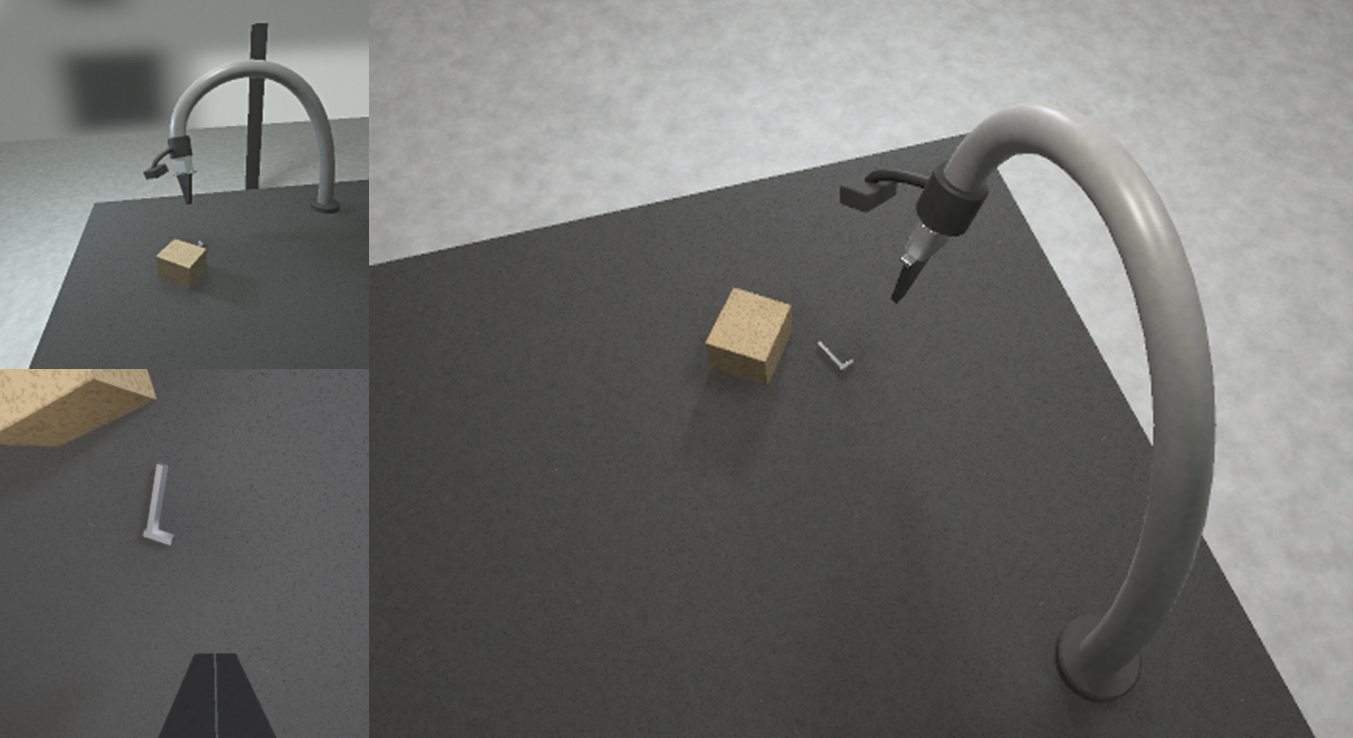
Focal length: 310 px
Q1. i need the depth for the hex key at (155,509)
A rough figure will do.
A1. Approx. 211 mm

Q2. The spot at pixel (127,375) is how far from the hex key at (155,509)? A rough figure will do.
A2. Approx. 82 mm

Q3. Quick one: depth of the spot at pixel (127,375)? A rough figure will do.
A3. Approx. 170 mm

Q4. Looking at this photo, is the spot at pixel (98,534) farther from the camera than the spot at pixel (367,561)?
A4. Yes

Q5. Is the spot at pixel (204,420) or the spot at pixel (14,601) the nearer one?
A5. The spot at pixel (204,420)

